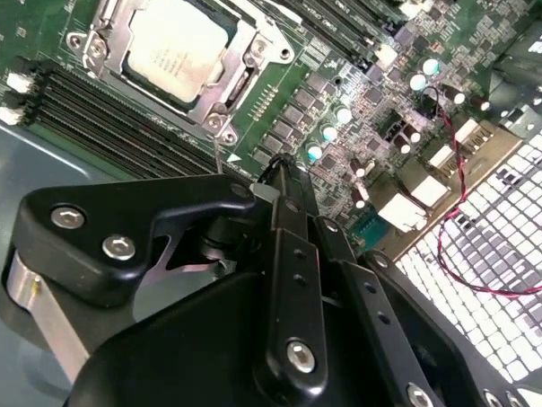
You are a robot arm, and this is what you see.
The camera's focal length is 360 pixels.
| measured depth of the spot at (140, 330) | 63 mm. |
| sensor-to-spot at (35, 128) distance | 204 mm. |
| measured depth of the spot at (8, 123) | 186 mm. |
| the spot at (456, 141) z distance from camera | 197 mm. |
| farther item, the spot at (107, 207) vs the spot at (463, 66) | The spot at (463, 66). |
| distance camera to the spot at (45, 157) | 204 mm. |
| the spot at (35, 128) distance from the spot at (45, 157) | 18 mm. |
